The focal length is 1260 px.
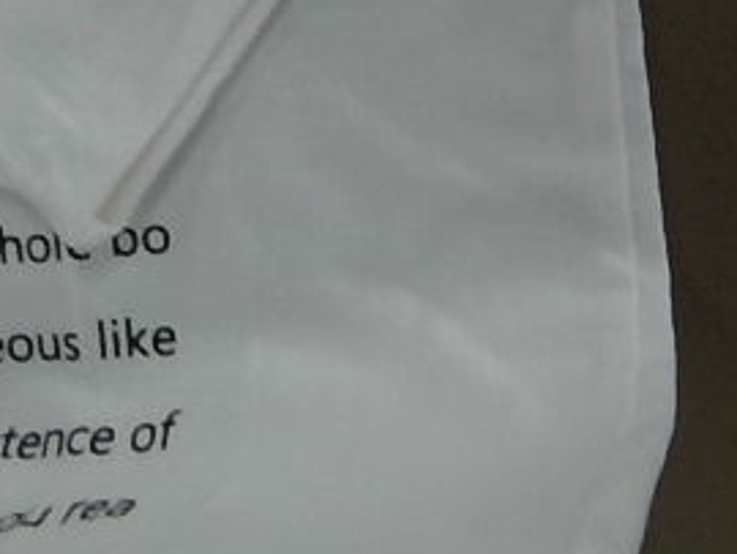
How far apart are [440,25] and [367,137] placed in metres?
0.03

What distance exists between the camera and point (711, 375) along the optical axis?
257 millimetres

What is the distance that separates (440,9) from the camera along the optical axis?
25.5 cm

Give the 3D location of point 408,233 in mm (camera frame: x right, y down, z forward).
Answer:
(8, -9, 265)

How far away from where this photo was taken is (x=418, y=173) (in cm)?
26.2

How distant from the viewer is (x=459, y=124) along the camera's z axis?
0.26 m

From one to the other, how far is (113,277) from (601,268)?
107mm

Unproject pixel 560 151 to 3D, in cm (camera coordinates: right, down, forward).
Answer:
(3.9, -2.5, 25.5)

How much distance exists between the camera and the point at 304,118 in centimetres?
26.5

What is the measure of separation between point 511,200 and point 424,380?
0.139ft

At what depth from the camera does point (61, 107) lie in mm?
274

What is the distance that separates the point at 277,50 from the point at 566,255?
74 millimetres

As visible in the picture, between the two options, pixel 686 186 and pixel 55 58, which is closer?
pixel 686 186

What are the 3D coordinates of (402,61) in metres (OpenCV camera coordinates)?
(0.007, -0.045, 0.258)

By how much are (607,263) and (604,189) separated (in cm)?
1.5

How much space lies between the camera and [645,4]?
24.6 cm

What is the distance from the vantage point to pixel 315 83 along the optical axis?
0.863 feet

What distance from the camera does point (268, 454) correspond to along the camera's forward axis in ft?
0.91

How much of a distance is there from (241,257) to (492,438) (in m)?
0.07
